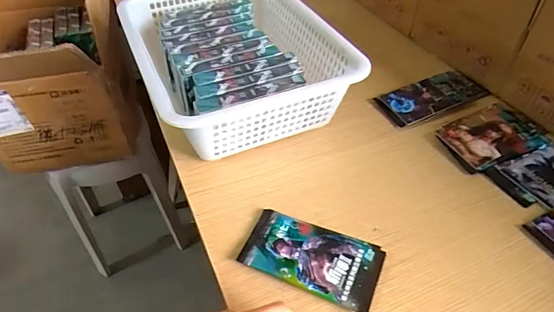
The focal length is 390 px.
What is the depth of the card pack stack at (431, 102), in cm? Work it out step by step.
Opposite edges: (386, 114), (475, 81)
Actual size: about 14.3 cm
Apparent size = sqrt((475 - 386)^2 + (114 - 81)^2) = 95 px
Depth = focal length * actual size / apparent size = 390 * 14.3 / 95 = 58.7 cm
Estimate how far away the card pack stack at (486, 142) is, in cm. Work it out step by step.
Opposite edges: (435, 131), (551, 140)
Actual size: about 15.8 cm
Apparent size = sqrt((551 - 435)^2 + (140 - 131)^2) = 116 px
Depth = focal length * actual size / apparent size = 390 * 15.8 / 116 = 53.1 cm
